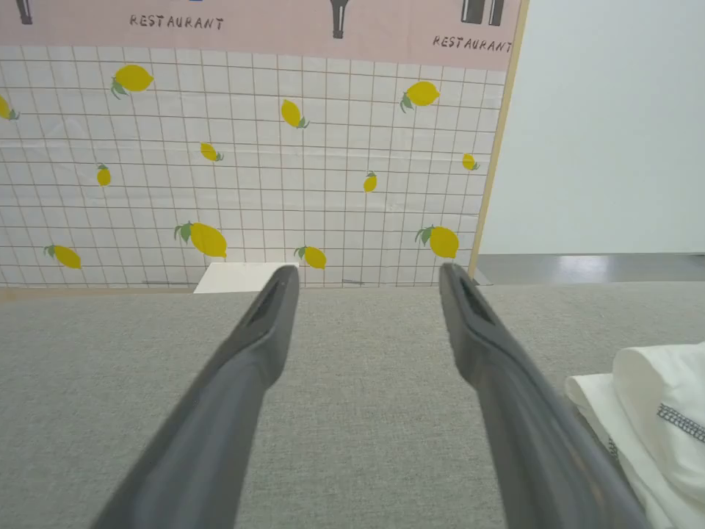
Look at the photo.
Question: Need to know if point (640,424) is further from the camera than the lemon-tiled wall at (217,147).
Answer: no

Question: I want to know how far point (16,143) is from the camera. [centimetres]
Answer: 74.8 cm

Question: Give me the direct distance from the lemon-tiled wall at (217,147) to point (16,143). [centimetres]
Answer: 42.9 cm

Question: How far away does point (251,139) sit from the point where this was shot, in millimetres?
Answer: 795 mm

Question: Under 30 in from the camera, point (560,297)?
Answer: yes

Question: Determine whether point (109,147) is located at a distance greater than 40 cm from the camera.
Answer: yes

